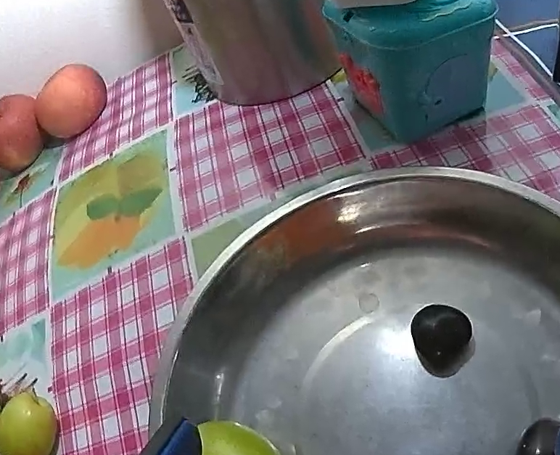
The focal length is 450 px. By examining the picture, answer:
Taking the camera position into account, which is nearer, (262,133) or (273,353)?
(273,353)

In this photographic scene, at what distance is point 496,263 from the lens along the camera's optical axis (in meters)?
0.20

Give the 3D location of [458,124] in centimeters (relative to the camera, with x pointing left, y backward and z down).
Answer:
(-11.1, -26.6, -6.9)

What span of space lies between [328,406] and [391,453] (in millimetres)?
38

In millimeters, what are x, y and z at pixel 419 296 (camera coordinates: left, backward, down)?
(-69, -211, 34)

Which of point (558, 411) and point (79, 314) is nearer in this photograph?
point (558, 411)

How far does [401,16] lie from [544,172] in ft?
0.40

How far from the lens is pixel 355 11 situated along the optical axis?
21.7cm

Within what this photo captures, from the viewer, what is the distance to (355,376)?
20.1 cm

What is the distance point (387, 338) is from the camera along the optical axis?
0.674ft

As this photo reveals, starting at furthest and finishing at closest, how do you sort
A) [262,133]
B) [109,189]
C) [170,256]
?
1. [109,189]
2. [262,133]
3. [170,256]

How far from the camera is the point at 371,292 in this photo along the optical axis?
0.724ft

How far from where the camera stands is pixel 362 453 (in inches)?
7.11

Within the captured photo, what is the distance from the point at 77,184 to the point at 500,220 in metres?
0.33

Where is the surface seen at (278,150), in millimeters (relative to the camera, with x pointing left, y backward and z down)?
(2, -296, -51)

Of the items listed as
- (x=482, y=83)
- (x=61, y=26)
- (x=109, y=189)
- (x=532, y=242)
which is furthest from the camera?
(x=61, y=26)

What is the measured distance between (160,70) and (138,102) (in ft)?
0.14

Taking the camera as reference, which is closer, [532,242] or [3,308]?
[532,242]

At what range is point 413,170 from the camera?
0.21 metres

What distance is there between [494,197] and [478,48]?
0.296 ft

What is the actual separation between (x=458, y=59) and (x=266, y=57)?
138 millimetres

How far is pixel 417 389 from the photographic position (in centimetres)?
18.8

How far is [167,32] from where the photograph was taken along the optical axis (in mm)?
427
